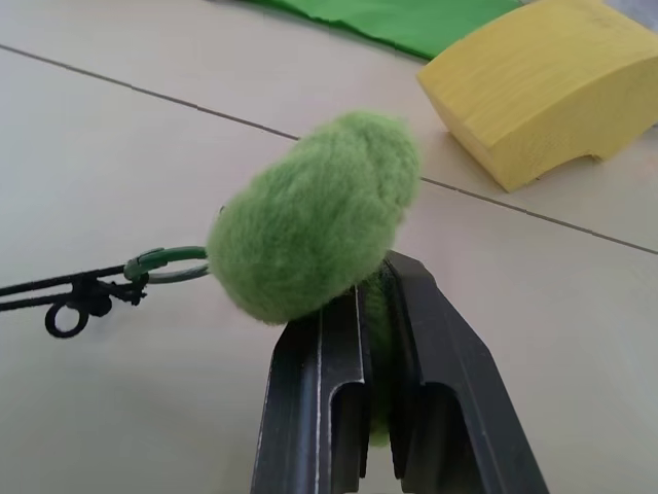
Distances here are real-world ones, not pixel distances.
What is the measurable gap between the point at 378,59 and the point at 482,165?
0.115m

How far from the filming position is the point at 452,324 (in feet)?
0.215

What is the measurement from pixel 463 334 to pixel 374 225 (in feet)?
0.073

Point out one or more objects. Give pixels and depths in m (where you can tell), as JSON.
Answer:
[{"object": "small green ring", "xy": [163, 260]}, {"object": "fuzzy green pom-pom", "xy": [319, 215], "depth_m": 0.063}]

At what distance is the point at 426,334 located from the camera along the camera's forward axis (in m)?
0.063

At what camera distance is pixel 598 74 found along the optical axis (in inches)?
6.10

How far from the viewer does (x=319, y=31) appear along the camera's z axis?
0.882 feet

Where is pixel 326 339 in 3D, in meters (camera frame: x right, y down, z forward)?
(0.000, 0.014, 0.063)

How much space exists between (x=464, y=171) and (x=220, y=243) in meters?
0.155

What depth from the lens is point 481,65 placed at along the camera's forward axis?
163 millimetres

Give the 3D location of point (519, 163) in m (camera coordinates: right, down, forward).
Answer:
(0.086, -0.036, 0.176)

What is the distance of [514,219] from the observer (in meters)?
0.176

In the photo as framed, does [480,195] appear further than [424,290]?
Yes

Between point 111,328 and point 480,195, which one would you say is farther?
point 480,195

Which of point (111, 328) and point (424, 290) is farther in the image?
point (111, 328)

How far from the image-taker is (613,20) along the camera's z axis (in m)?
0.161

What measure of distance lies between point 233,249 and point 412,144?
0.118 feet

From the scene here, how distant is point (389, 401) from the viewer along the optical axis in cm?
6.9
